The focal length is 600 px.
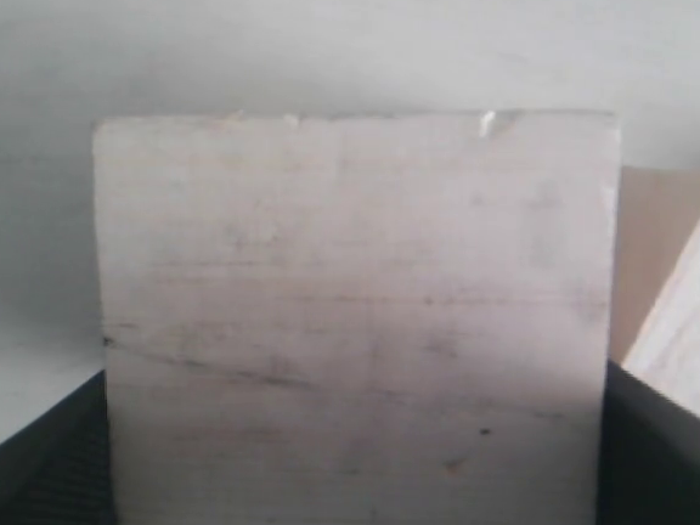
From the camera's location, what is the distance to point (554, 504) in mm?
69

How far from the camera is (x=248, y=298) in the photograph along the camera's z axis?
0.082 meters

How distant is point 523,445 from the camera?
83 mm

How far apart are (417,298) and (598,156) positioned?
2.9 centimetres

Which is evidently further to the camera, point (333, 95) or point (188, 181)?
point (333, 95)

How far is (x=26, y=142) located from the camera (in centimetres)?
15.8

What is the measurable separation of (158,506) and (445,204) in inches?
1.98

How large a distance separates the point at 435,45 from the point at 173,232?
109 mm

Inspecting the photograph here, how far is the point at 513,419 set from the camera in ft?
0.271

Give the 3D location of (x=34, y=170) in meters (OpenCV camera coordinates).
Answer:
(-0.084, -0.025, 0.159)

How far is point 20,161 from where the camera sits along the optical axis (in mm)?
158

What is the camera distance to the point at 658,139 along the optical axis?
0.173 metres

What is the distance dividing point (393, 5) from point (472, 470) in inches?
4.83

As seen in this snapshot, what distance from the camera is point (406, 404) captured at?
8.3cm

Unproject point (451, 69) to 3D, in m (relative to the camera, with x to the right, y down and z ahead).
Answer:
(0.028, -0.053, 0.163)

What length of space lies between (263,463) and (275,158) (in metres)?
0.042

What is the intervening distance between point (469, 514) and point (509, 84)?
120 mm

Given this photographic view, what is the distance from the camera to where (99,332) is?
0.170m

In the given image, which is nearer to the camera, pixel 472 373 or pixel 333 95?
pixel 472 373

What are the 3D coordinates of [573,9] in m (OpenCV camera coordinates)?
(0.061, -0.069, 0.163)

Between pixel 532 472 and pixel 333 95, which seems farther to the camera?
pixel 333 95
